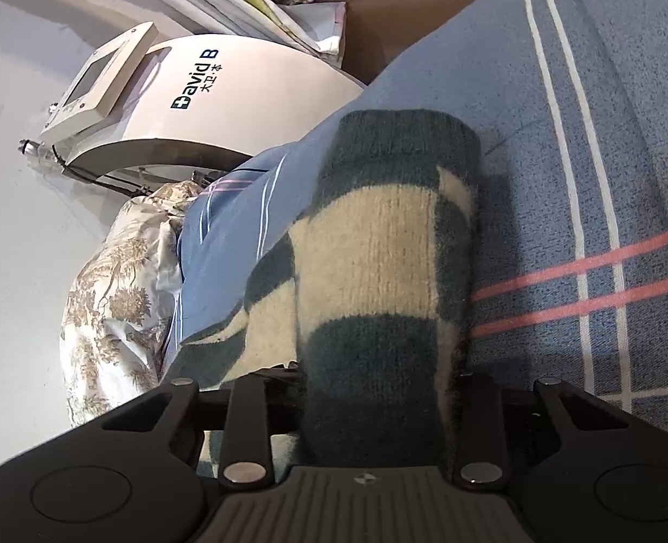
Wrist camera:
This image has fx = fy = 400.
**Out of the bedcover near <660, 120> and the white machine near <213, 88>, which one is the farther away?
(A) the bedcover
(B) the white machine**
(B)

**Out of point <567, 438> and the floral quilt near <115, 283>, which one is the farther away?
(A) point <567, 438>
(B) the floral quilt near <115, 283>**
(B)

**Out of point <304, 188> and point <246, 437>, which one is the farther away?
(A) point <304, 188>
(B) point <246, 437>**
(A)

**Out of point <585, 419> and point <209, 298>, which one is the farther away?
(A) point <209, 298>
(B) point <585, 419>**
(A)

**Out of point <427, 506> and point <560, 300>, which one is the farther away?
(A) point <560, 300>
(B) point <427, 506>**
(A)

